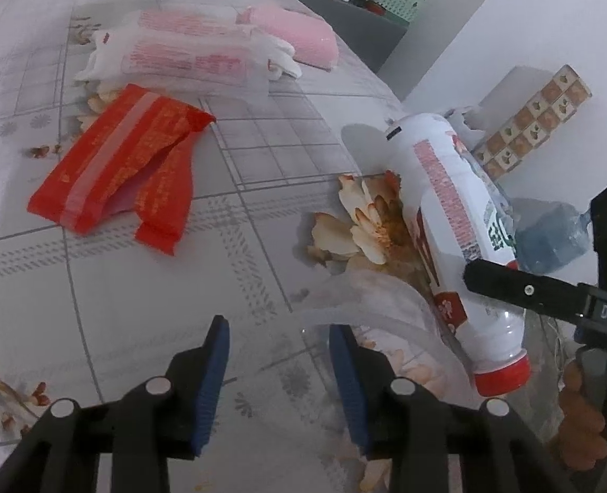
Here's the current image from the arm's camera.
Query: Can you tell how far point (366, 472) is from the camera? I need it in cm. Number only.
Result: 13.9
Query: Point (430, 98) or point (279, 416), which one's closer?
Result: point (279, 416)
Query: I'd like to know the distance between point (63, 351) and point (303, 428). I need it in cm. Number only.
Result: 11.7
Query: What's the distance to point (478, 146) from the camera position? I need it in cm. Number only.
Result: 140.1
Query: Are the camera and point (303, 428) separated by more than 6 cm? Reply YES or NO.
Result: YES
